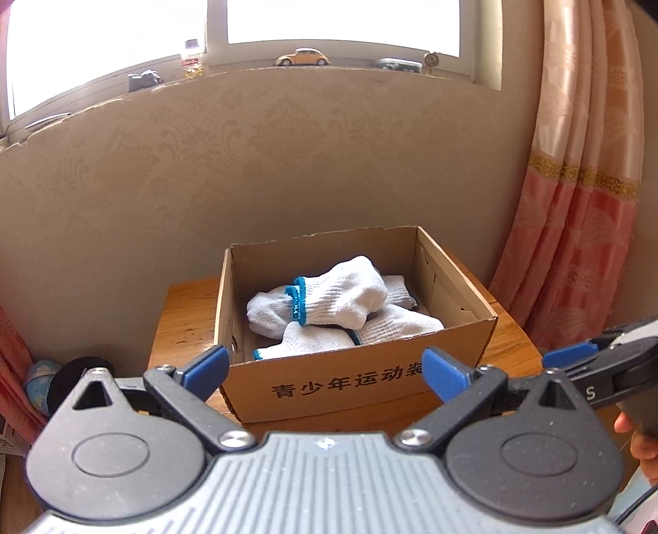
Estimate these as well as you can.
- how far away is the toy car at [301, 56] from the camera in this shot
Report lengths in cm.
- 51.1 cm
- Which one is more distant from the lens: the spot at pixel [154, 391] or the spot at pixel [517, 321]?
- the spot at pixel [517, 321]
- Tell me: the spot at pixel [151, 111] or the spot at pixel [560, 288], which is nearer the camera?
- the spot at pixel [151, 111]
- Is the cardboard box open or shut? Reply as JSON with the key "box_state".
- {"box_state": "open"}
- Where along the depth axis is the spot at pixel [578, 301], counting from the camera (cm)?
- 77.8 cm
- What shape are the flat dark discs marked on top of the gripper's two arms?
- They are round.
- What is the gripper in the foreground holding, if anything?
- It isn't holding anything; its blue-tipped jaws are apart and empty.
